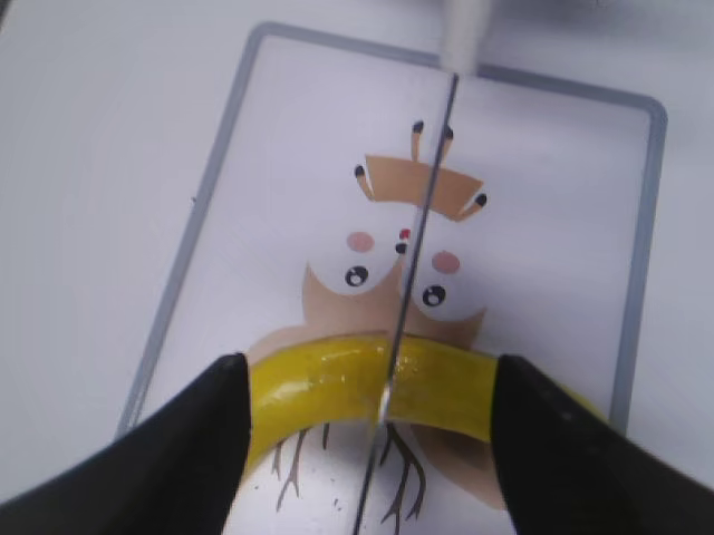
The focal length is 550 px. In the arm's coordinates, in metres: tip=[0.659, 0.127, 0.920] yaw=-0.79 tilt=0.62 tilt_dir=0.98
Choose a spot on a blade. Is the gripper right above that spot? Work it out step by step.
Blade: pixel (422, 214)
Going straight down, the gripper lands at: (401, 396)
Gap right in the image ≈ 0.010 m
Gap up in the image ≈ 0.085 m
Image right, in the arm's axes = (cos(yaw), sin(yaw)) = (cos(-0.79), sin(-0.79)) = (0.704, -0.710)
Image up, in the arm's axes = (-sin(yaw), cos(yaw)) = (0.710, 0.704)
Move = gap right · image right + gap up · image up = 0.010 · (0.704, -0.710) + 0.085 · (0.710, 0.704) = (0.067, 0.053) m
Goal = tip + move = (0.659, 0.127) + (0.067, 0.053) = (0.726, 0.180) m
Length of the move = √(0.067² + 0.053²) = 0.085 m
Lined up (within 0.02 m)? 0.085 ≥ 0.02, so no
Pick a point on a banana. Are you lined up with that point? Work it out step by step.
Banana: pixel (314, 383)
Going straight down, the gripper lands at: (401, 396)
Gap right in the image ≈ -0.034 m
Gap up in the image ≈ 0.004 m
Image right, in the arm's axes = (cos(yaw), sin(yaw)) = (cos(-0.79), sin(-0.79)) = (0.704, -0.710)
Image up, in the arm's axes = (-sin(yaw), cos(yaw)) = (0.710, 0.704)
Move = gap right · image right + gap up · image up = -0.034 · (0.704, -0.710) + 0.004 · (0.710, 0.704) = (-0.021, 0.027) m
Goal = tip + move = (0.659, 0.127) + (-0.021, 0.027) = (0.638, 0.154) m
Length of the move = √((-0.021)² + 0.027²) = 0.034 m
Lined up (within 0.02 m)? 0.034 ≥ 0.02, so no
